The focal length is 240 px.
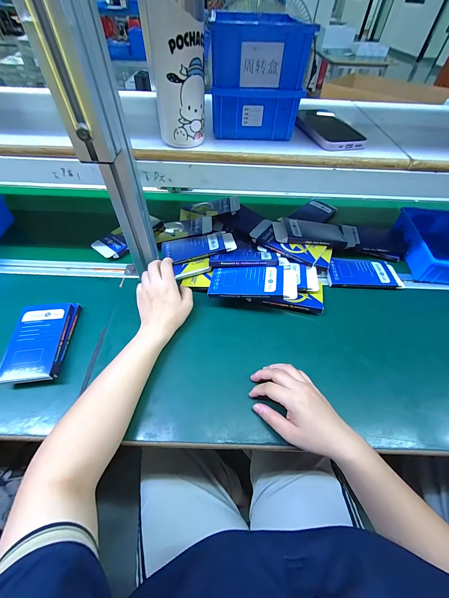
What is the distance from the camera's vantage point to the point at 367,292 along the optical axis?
50.9 cm

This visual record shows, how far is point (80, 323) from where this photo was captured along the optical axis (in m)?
0.444

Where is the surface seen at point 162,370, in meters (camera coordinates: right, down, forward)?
(-0.100, 0.115, 0.392)

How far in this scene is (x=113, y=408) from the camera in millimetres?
318

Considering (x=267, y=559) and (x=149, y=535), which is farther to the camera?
(x=149, y=535)

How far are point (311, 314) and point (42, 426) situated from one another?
462 mm

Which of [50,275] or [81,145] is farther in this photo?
[50,275]

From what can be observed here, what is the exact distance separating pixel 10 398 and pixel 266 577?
1.311 feet

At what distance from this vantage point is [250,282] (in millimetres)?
445

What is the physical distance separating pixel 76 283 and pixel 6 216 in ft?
0.950

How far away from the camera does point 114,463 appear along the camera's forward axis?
2.291ft

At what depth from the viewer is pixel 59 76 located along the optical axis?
233 mm

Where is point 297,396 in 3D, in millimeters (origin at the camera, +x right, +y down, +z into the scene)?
(99, 132, 330)

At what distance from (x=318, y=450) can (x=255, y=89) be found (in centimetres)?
48.6

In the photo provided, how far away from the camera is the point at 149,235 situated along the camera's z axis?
17.51 inches

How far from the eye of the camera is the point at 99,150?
28.5 centimetres

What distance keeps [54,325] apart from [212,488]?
0.469 m

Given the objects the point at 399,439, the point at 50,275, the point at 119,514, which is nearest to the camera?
the point at 399,439

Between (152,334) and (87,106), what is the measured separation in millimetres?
287

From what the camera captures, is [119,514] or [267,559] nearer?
[267,559]

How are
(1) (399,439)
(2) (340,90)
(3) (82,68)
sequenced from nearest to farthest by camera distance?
(3) (82,68), (1) (399,439), (2) (340,90)

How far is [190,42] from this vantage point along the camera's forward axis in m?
0.281

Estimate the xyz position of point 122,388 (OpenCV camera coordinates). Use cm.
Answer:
(-13.8, 12.2, 33.2)
